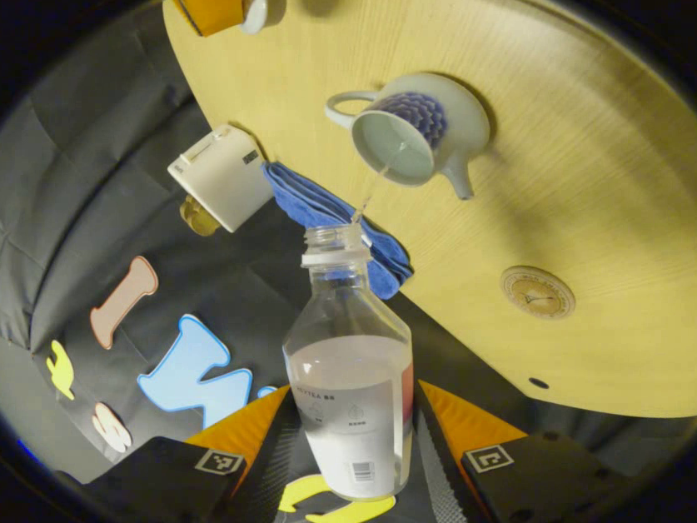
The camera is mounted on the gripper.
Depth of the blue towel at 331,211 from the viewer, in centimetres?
45.1 centimetres
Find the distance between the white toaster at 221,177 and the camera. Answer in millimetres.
445 millimetres
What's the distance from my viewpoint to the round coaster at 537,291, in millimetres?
258 millimetres
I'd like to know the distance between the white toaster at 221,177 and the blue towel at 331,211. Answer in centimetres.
22.9 centimetres
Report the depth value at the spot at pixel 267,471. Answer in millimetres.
59 millimetres
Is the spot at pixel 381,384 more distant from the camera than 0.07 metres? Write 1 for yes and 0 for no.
1
